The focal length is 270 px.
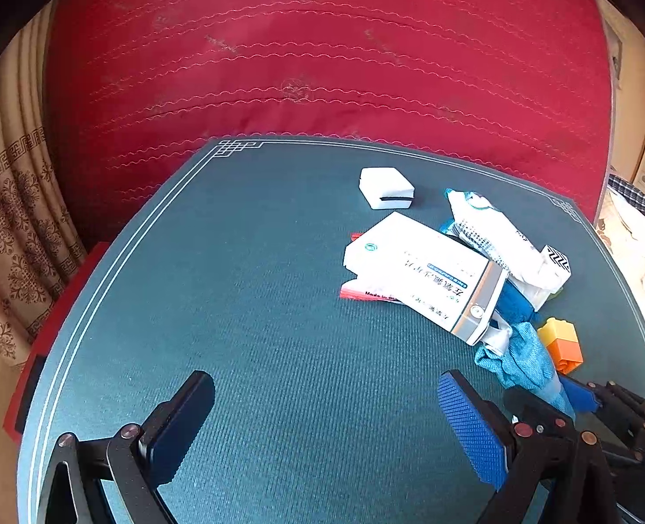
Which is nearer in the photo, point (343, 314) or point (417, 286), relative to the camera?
point (417, 286)

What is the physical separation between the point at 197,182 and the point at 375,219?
0.228 metres

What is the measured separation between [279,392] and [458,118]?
1.793ft

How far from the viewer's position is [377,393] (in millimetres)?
146

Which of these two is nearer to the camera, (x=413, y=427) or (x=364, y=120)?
(x=413, y=427)

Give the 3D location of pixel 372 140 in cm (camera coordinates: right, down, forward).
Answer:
(9.4, -23.5, 47.8)

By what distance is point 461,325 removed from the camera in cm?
13.5

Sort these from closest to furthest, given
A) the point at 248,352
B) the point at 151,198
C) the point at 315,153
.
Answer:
the point at 248,352, the point at 151,198, the point at 315,153

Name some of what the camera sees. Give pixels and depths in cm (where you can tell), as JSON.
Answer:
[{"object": "box", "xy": [418, 266], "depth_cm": 16.0}, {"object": "red quilted cushion", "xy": [326, 64], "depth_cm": 39.3}, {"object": "patterned beige curtain", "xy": [13, 249]}]

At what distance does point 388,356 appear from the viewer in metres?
0.164

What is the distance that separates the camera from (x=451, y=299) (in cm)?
14.2

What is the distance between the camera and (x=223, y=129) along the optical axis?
0.468 m

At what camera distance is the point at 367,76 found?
0.406 metres

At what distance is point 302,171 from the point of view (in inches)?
13.14

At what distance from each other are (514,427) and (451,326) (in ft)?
0.279

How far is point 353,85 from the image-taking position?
41.8cm

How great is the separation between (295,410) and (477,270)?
14.5cm

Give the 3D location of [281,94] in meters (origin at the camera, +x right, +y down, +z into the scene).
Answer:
(-0.076, -0.315, 0.431)
